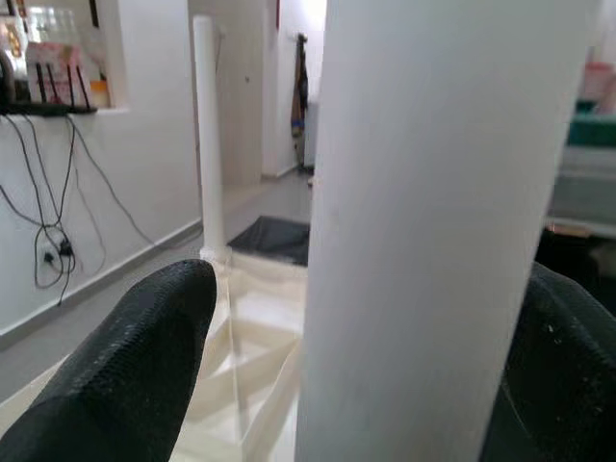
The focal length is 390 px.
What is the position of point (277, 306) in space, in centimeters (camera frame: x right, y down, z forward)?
(-4.8, 10.9, 54.1)

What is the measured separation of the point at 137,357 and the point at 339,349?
34 mm

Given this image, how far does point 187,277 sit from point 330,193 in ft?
0.127

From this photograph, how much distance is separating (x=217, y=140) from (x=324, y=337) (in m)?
0.556

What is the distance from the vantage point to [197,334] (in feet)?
0.282

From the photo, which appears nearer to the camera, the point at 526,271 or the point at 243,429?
the point at 526,271

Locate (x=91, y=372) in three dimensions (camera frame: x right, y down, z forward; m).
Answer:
(-0.033, 0.022, 0.058)

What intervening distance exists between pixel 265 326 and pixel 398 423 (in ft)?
1.465

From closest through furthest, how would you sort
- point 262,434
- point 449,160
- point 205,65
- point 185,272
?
point 449,160, point 185,272, point 262,434, point 205,65

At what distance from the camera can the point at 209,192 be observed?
58.9 cm

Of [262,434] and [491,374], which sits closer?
[491,374]

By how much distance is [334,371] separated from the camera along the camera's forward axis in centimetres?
7.1

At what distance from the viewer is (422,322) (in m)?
0.062

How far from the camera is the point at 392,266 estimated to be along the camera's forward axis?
0.206 feet

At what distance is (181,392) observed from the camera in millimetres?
78

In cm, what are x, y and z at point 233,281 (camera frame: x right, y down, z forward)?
(-11.9, 8.1, 58.9)

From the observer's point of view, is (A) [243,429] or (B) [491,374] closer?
(B) [491,374]

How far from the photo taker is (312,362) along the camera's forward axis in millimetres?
73

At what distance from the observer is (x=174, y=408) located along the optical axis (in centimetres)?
7.6

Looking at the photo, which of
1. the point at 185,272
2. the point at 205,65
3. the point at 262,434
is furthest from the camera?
the point at 205,65

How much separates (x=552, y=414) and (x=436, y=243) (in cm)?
3.9

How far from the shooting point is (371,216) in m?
0.063

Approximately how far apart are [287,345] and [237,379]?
81mm
